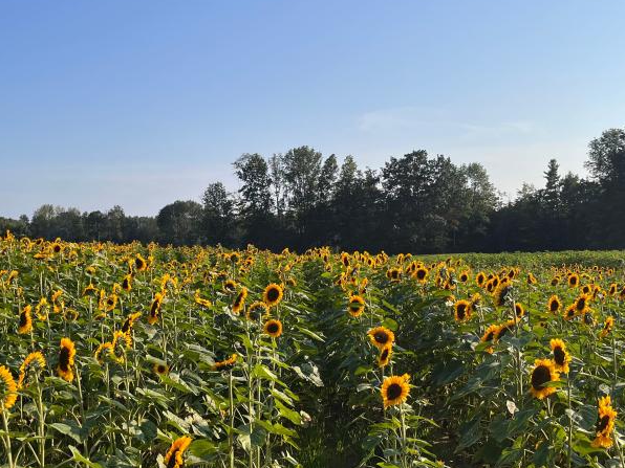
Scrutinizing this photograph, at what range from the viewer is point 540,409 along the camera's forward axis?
3.55 meters

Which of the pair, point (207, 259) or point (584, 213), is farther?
point (584, 213)

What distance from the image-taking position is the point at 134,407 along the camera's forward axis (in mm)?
3741

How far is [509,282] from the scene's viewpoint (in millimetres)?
6258

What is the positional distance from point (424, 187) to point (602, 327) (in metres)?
68.0

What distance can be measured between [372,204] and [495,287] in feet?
215

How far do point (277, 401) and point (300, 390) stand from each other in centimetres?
300

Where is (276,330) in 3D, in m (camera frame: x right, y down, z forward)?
(-0.27, 0.71, 4.39)

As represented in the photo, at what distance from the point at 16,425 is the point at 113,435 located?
1.37 metres

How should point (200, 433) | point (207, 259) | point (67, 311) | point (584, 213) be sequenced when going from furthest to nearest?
point (584, 213), point (207, 259), point (67, 311), point (200, 433)

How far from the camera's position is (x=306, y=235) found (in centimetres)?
7141

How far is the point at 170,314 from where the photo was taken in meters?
4.83

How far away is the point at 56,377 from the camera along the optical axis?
3.00 m

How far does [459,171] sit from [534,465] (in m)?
78.8

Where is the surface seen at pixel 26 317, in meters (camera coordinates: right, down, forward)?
(-1.98, 0.58, 4.04)

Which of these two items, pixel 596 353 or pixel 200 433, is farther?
pixel 596 353

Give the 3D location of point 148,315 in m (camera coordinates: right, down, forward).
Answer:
(-1.32, 0.66, 4.75)

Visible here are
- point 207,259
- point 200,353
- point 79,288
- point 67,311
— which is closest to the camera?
point 200,353

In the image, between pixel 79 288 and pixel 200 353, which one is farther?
pixel 79 288

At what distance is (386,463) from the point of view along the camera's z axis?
10.7ft

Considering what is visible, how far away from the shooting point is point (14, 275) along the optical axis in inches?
222

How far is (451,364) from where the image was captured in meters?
5.74

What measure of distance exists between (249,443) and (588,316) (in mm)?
3862
